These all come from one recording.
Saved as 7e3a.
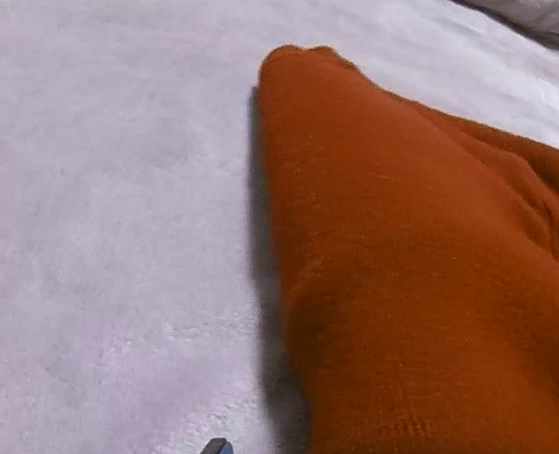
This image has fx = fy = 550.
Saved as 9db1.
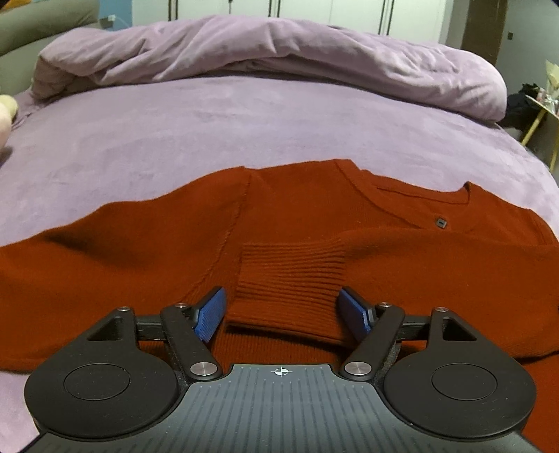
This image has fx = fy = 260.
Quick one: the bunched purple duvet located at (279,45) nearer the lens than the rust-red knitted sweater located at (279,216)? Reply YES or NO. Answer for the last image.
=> NO.
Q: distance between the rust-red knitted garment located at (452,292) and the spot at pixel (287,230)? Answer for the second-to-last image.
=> 6.2 centimetres.
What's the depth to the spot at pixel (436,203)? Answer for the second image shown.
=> 23.4 centimetres.
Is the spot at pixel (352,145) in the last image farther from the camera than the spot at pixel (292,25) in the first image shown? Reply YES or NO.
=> NO.
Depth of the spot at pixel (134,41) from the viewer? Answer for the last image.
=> 51.3 centimetres.
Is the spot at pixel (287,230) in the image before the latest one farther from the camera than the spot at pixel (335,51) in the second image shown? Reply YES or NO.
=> NO.
